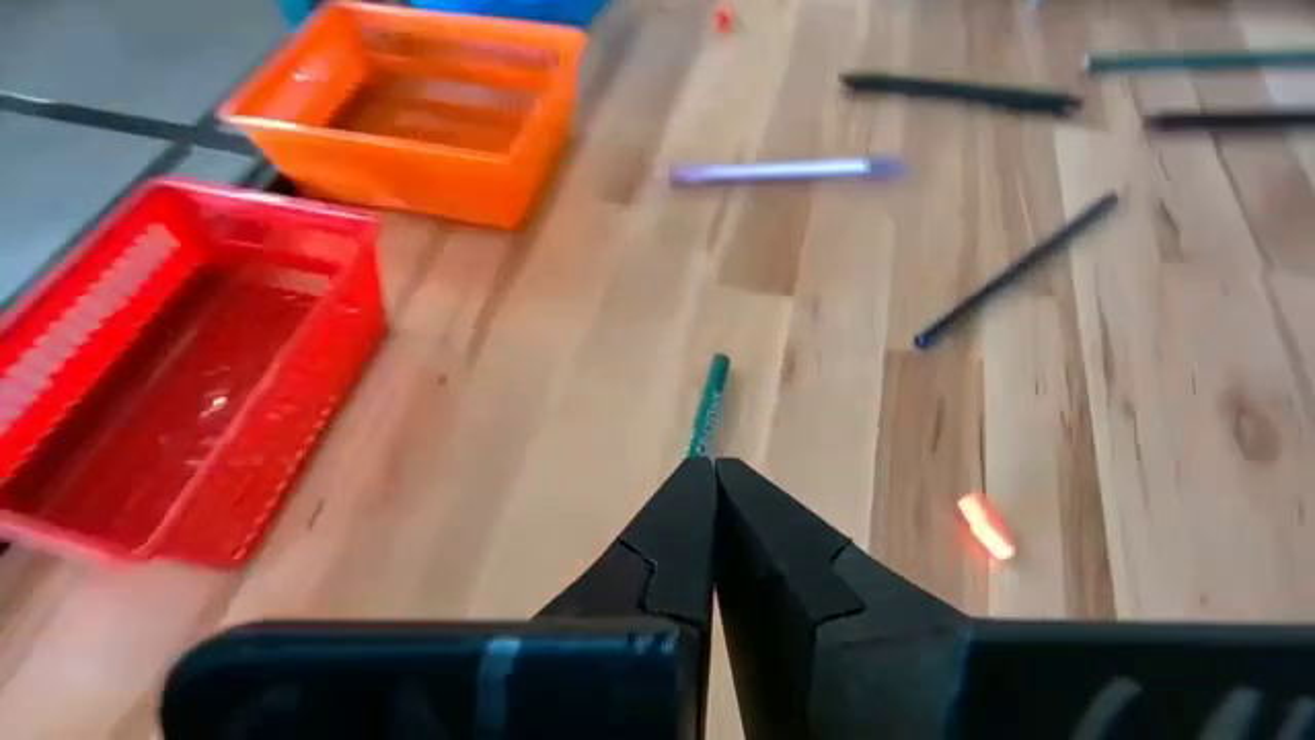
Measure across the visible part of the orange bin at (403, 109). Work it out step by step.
True size ≈ 15.8 cm
Edge pixels: (248, 78), (566, 133)
Apparent size = √((566 − 248)² + (133 − 78)²) = 323 px
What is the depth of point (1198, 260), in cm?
33.0
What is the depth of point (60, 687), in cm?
22.4
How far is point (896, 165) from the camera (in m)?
0.372
